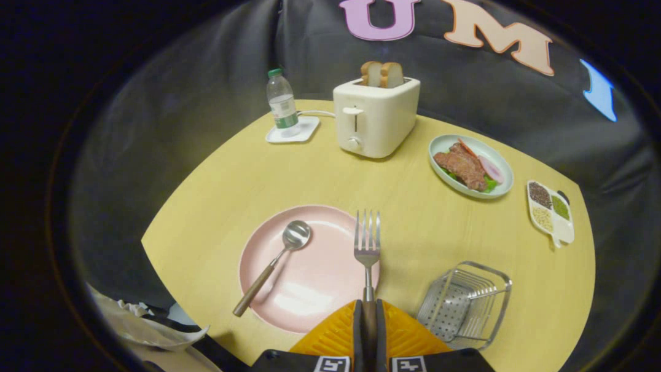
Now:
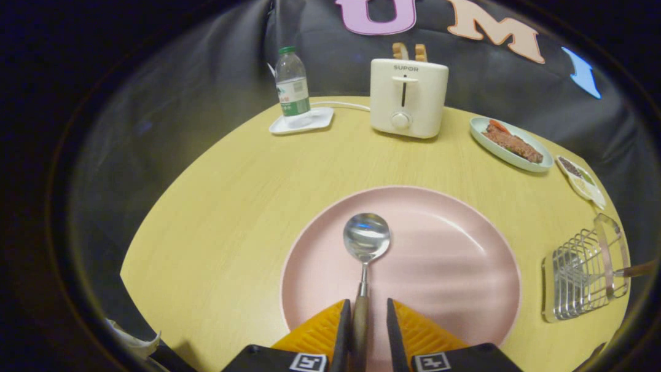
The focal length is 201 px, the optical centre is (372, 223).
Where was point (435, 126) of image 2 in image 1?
[386, 148]
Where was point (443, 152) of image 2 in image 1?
[390, 171]
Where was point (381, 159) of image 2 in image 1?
[333, 176]
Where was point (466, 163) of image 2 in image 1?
[404, 183]
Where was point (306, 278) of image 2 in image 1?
[257, 255]
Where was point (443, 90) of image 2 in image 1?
[391, 117]
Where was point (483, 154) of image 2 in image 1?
[431, 175]
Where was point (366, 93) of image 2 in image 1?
hidden
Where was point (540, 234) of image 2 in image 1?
[444, 257]
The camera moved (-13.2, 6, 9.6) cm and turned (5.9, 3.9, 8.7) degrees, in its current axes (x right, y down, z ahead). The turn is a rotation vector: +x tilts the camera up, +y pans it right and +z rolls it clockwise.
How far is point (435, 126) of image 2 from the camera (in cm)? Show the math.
Same point in image 1: (386, 148)
Lens distortion: too large to triangulate
Depth by eye ≈ 30.0 cm
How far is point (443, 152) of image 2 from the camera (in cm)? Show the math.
Same point in image 1: (390, 171)
Lens distortion: too large to triangulate
Depth by eye ≈ 31.4 cm
